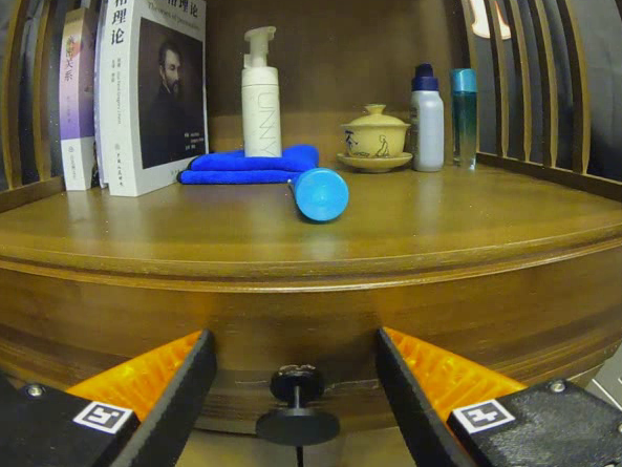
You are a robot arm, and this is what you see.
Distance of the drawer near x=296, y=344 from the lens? 0.150 m.
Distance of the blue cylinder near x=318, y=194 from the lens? 0.204 m.
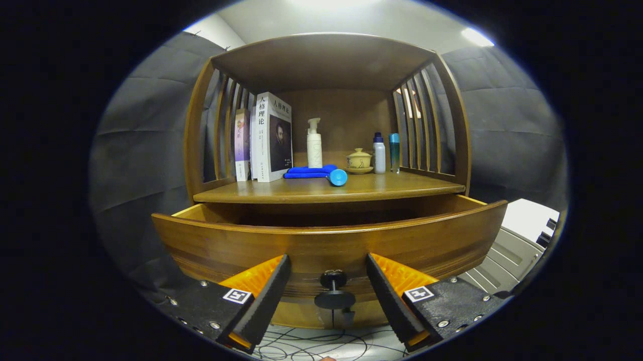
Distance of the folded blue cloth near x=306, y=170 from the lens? 0.438 m.
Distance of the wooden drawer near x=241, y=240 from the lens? 0.142 m.
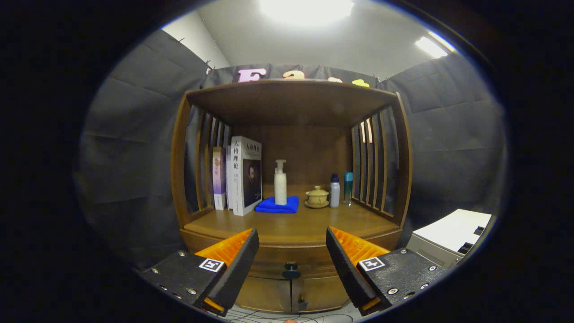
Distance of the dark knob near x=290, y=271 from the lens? 0.242 m.
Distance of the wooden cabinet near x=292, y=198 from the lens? 0.564 m.
